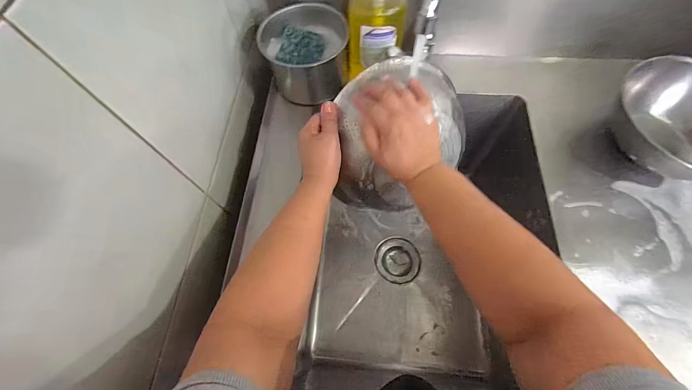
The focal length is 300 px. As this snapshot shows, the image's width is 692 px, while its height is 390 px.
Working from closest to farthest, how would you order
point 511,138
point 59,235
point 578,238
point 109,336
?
point 59,235 < point 109,336 < point 578,238 < point 511,138

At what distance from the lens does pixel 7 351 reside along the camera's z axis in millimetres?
217

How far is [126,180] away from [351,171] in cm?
27.3

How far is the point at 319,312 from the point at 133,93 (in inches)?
22.67

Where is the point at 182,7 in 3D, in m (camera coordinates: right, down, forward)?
(-0.223, -0.255, 0.408)

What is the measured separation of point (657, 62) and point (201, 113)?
0.727m

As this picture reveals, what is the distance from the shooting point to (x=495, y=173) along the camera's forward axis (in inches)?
26.10

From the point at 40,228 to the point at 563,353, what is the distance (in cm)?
43.2

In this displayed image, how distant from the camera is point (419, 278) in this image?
0.763 m

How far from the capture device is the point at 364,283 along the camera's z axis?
753mm

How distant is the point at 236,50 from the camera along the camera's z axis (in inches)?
22.28

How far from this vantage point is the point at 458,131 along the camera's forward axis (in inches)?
17.58

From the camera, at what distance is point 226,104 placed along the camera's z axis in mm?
538

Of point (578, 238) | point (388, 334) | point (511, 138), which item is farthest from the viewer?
point (388, 334)

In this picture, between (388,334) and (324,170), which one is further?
(388,334)

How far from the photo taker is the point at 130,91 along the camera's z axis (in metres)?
0.328

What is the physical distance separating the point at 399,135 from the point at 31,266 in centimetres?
36.1

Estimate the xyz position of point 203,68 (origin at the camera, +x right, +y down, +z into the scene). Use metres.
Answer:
(-0.220, -0.196, 0.463)

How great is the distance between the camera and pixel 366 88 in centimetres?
40.7

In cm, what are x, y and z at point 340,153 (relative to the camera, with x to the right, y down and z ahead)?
(-0.8, -5.8, 42.3)

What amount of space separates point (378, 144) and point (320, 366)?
544 millimetres

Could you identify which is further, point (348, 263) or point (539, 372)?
point (348, 263)

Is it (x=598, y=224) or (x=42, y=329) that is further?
(x=598, y=224)
